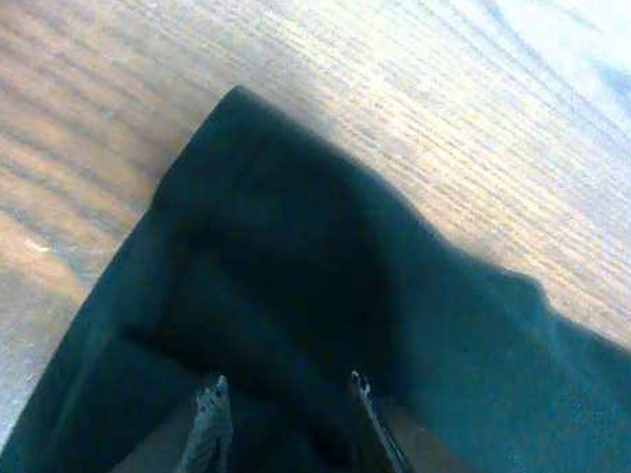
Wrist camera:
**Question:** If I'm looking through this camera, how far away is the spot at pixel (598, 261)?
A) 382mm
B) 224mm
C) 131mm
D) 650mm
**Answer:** B

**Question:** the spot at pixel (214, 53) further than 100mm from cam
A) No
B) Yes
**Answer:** B

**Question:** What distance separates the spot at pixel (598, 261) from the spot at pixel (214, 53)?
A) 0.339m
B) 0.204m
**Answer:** B

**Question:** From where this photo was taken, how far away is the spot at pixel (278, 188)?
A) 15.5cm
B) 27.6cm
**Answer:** A

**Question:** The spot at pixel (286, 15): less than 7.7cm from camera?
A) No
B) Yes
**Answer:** A

